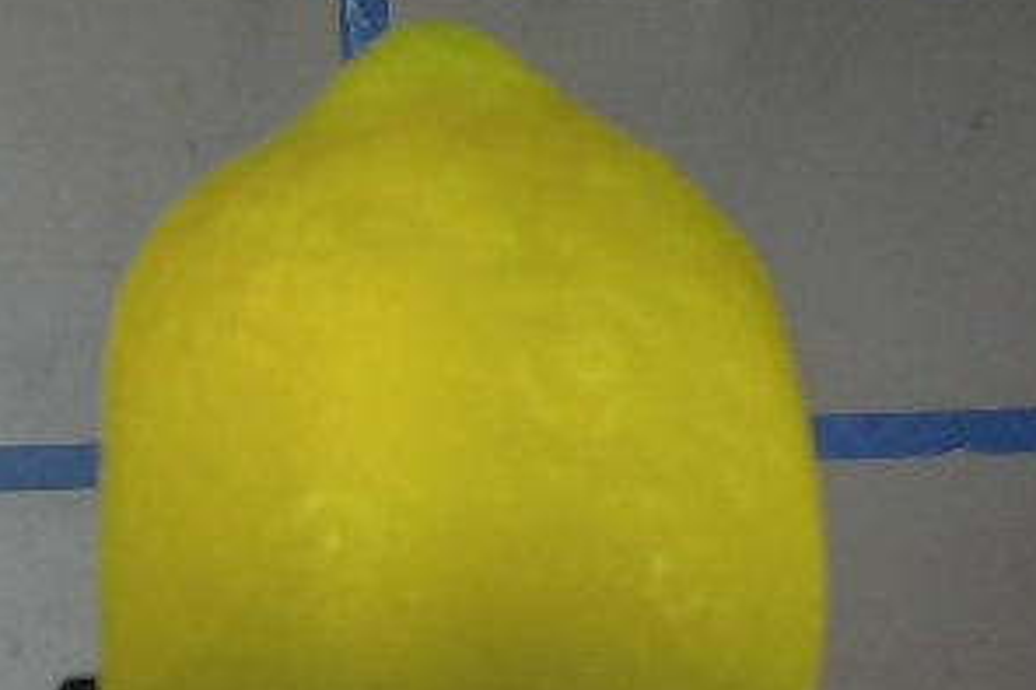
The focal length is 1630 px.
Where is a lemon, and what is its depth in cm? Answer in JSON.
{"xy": [470, 544], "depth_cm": 11.8}
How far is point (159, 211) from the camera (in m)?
0.338
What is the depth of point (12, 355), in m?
0.343
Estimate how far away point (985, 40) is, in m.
0.332
